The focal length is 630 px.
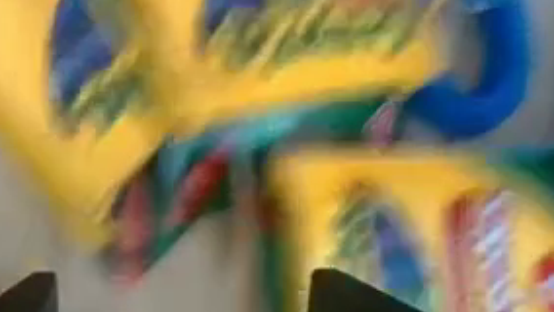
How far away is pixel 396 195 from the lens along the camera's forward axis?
151 millimetres

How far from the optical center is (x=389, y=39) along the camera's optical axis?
0.144 m

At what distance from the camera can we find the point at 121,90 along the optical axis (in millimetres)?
112

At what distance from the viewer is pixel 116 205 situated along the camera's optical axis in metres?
0.116

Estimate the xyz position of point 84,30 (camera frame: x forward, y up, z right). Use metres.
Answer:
(0.112, 0.023, -0.035)

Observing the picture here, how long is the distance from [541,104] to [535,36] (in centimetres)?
2.1

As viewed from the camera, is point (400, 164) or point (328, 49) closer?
point (328, 49)

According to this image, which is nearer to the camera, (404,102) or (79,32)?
(79,32)

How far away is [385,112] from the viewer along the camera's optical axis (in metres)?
0.161

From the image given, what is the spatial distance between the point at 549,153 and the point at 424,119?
41 mm

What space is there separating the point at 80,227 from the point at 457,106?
0.104 m

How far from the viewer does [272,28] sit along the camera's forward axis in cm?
12.5

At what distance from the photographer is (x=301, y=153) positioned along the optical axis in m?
0.140

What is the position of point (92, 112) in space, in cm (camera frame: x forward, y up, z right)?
(11.0, 0.8, -3.3)

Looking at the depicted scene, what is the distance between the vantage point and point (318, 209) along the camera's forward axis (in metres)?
0.138

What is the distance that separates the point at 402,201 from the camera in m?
0.152

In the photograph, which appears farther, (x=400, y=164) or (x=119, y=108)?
(x=400, y=164)

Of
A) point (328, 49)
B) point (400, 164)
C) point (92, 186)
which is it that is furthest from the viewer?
point (400, 164)

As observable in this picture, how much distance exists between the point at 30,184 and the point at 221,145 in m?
0.038

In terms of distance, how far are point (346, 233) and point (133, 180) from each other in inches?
1.90

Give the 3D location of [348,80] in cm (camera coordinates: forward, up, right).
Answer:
(13.5, 1.5, 1.3)

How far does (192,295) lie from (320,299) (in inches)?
1.24

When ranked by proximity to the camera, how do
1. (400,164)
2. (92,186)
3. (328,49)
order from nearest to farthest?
(92,186) < (328,49) < (400,164)
